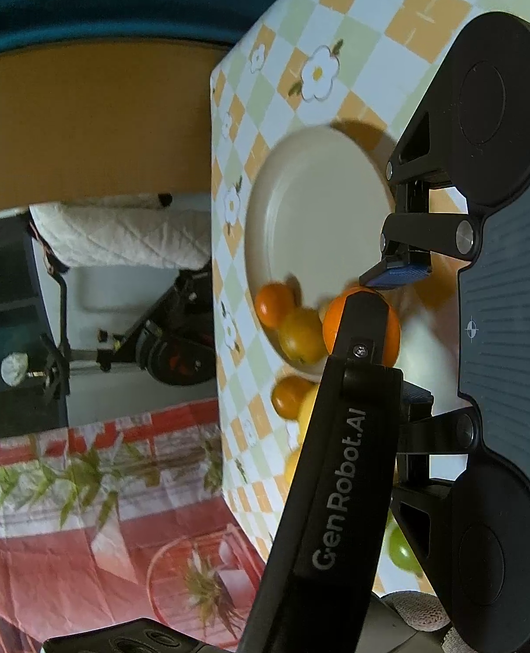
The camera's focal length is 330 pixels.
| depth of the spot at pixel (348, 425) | 2.3 inches |
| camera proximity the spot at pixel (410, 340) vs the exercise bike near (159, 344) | the spot at pixel (410, 340) |
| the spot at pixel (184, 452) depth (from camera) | 43.7 inches |
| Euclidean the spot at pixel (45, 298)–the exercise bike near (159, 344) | 23.0 inches |
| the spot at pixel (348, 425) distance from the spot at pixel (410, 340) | 6.1 inches |
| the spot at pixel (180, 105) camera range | 19.1 inches |
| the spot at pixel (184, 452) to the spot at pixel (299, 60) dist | 46.1 inches |
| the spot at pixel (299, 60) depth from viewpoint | 9.2 inches |
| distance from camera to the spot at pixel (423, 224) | 2.8 inches |
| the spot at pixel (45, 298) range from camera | 47.8 inches |
